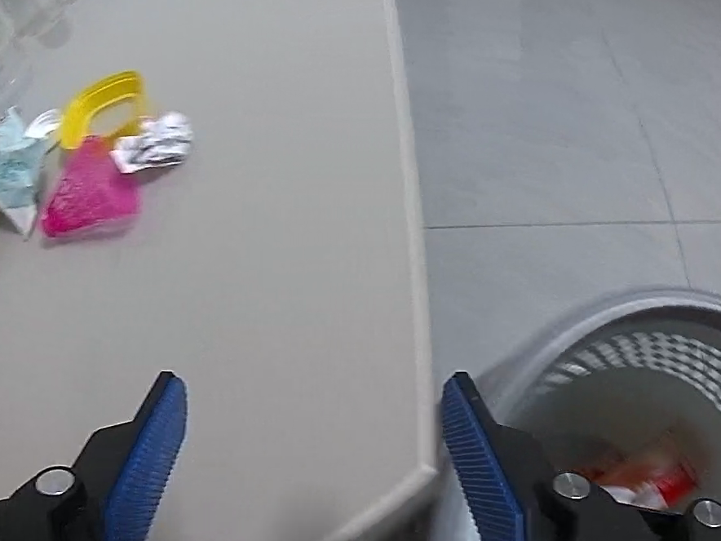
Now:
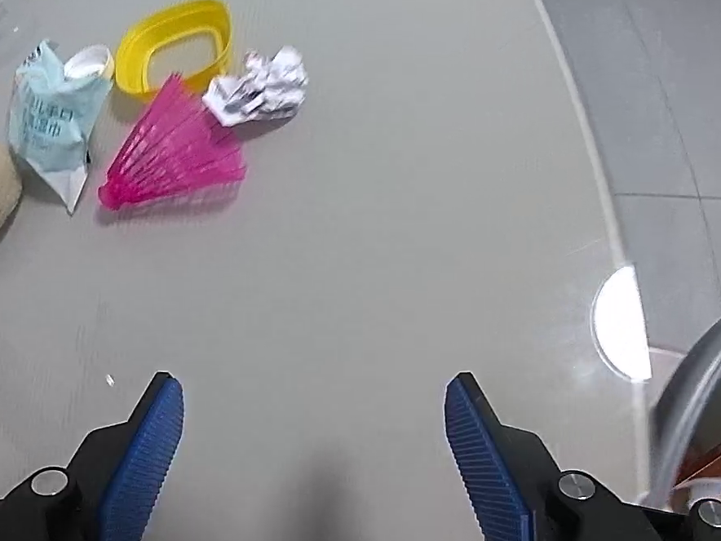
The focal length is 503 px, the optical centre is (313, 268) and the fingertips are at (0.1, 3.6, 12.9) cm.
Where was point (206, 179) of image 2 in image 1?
[112, 216]
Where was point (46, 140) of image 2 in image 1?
[7, 185]
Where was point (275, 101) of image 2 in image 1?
[161, 153]
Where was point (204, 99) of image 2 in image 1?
[112, 154]
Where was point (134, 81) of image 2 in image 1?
[74, 139]
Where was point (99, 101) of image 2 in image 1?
[40, 157]
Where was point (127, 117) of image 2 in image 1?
[71, 167]
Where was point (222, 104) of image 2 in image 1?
[126, 156]
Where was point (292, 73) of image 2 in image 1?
[174, 132]
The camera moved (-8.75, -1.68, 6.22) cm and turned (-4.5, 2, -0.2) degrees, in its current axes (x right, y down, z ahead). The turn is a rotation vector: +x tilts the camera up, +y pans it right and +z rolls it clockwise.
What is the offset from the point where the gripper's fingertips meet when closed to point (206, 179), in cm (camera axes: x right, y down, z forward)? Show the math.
Same point in image 1: (112, 216)
Lens distortion: too large to triangulate
Depth ≈ 21.7 cm
Right of the camera ≈ -4.8 cm
Down from the camera ≈ -4.0 cm
Offset = (right, down, depth) - fingertips = (-4.8, -4.0, 21.7) - (0.1, 3.6, 12.9) = (-4.9, -7.6, 8.8) cm
Between the fingers? no
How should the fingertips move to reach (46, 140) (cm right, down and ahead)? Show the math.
Same point in image 1: (7, 185)
Lens distortion: too large to triangulate
Depth ≈ 22.9 cm
Right of the camera ≈ -13.9 cm
Down from the camera ≈ -6.7 cm
Offset = (right, down, depth) - fingertips = (-13.9, -6.7, 22.9) - (0.1, 3.6, 12.9) = (-14.0, -10.3, 10.0) cm
Between the fingers? no
